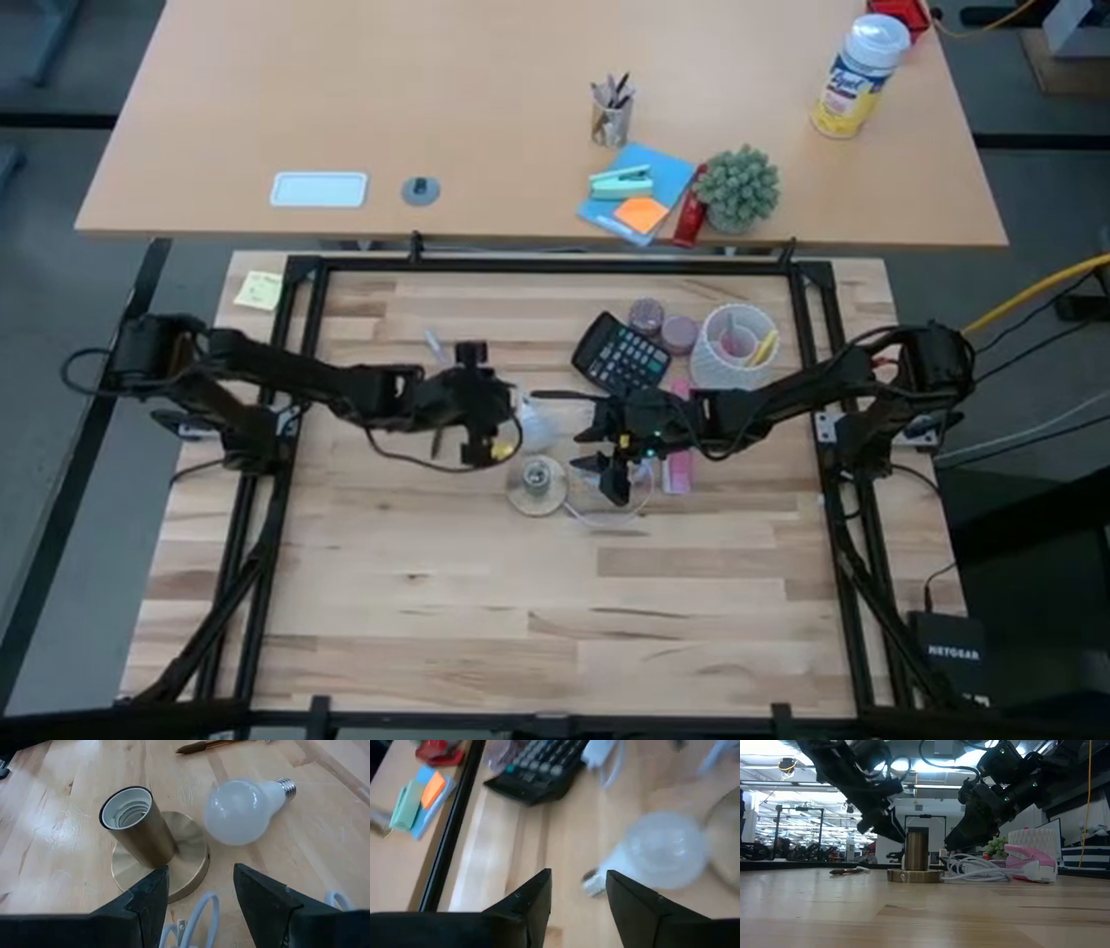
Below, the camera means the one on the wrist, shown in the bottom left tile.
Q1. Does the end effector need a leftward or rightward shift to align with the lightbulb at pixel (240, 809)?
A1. right

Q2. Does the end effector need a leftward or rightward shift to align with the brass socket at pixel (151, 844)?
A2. left

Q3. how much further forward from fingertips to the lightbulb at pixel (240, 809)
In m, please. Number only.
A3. 0.054

